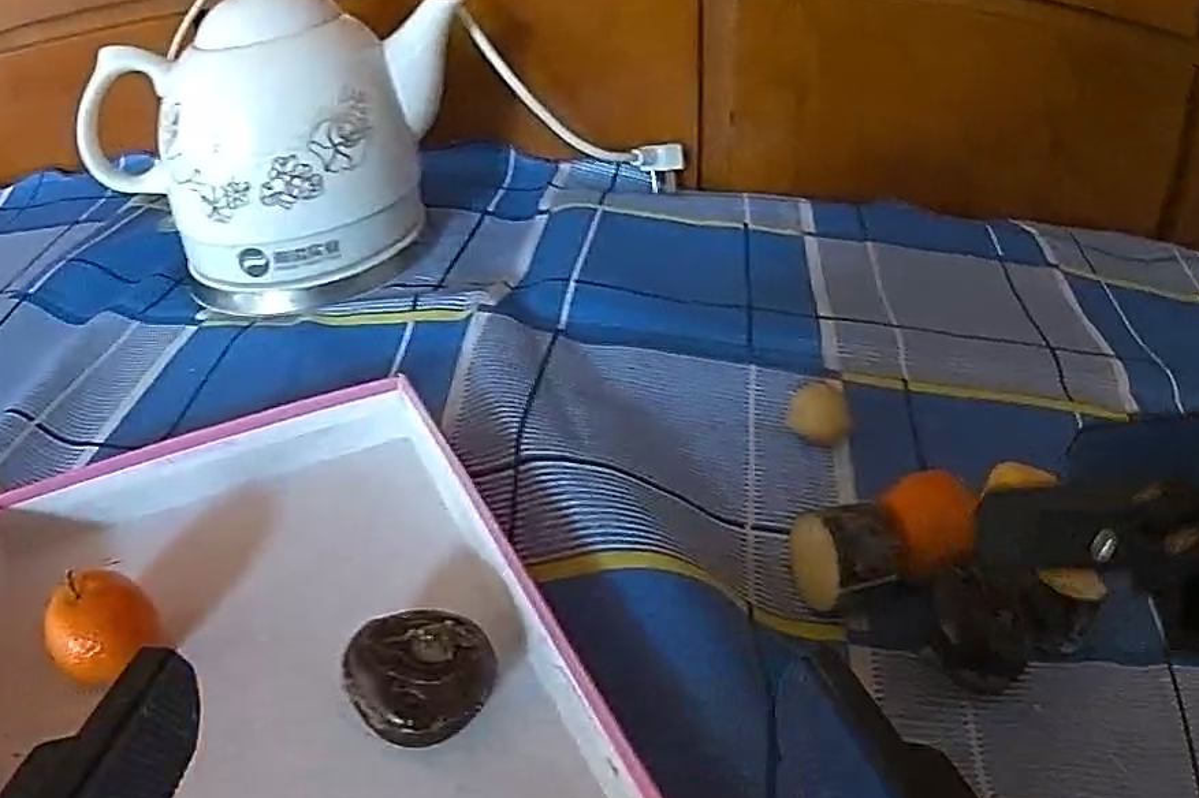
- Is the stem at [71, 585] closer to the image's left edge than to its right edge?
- Yes.
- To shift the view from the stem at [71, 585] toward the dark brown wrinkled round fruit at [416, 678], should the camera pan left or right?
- Right.
